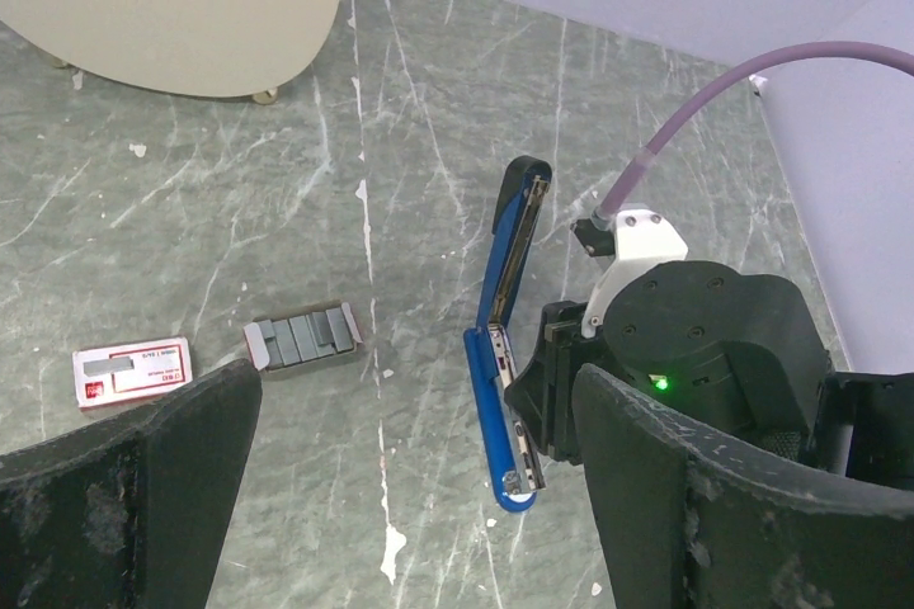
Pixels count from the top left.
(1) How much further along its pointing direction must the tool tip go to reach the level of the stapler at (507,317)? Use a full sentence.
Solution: The forward distance from the fingertips along the approach axis to the stapler at (507,317) is 20.3 cm.
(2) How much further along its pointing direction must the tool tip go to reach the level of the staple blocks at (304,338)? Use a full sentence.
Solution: The forward distance from the fingertips along the approach axis to the staple blocks at (304,338) is 16.3 cm.
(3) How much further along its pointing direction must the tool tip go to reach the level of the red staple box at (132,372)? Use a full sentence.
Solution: The forward distance from the fingertips along the approach axis to the red staple box at (132,372) is 10.9 cm.
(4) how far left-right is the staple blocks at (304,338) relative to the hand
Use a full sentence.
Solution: In the left-right direction, the staple blocks at (304,338) are displaced from the claw by 9.6 cm left.
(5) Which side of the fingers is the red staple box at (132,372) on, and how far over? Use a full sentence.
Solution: The lateral move that lines the hand up with the red staple box at (132,372) is 19.3 cm left.
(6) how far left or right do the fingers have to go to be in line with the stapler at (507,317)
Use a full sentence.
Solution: The lateral move that lines the hand up with the stapler at (507,317) is 6.3 cm right.
